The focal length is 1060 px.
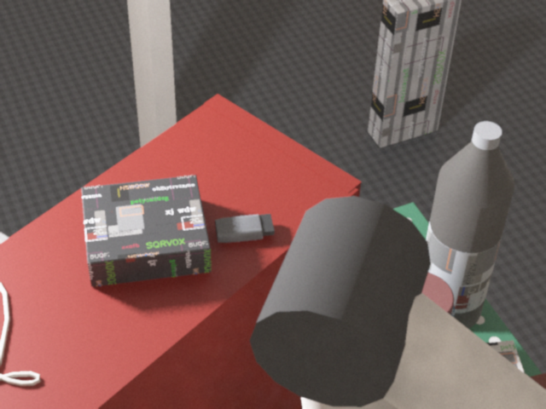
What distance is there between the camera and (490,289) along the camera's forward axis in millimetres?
2621

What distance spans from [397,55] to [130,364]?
2121 millimetres

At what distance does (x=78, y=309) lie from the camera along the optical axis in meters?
0.75

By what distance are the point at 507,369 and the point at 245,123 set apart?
362 millimetres

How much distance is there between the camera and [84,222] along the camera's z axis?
0.81m

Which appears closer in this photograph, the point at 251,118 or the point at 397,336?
the point at 397,336

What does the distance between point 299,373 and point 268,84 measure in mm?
2603

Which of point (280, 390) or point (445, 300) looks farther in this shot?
point (445, 300)

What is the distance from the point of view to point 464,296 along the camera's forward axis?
1.31 metres

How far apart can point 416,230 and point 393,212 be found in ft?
0.06

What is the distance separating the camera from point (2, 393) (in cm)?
70.1

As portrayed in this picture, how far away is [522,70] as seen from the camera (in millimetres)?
3226

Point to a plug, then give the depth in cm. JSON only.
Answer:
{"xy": [244, 227], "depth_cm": 79.6}

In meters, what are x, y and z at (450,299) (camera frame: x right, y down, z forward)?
(0.203, 0.109, 1.211)

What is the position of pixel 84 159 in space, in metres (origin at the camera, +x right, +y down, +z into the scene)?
(-0.520, -0.123, 2.908)

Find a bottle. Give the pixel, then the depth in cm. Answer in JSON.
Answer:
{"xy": [470, 220], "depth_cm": 121.2}

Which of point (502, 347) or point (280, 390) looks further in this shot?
point (502, 347)

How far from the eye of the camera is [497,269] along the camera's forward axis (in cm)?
266.6

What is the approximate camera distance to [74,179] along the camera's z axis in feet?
9.36
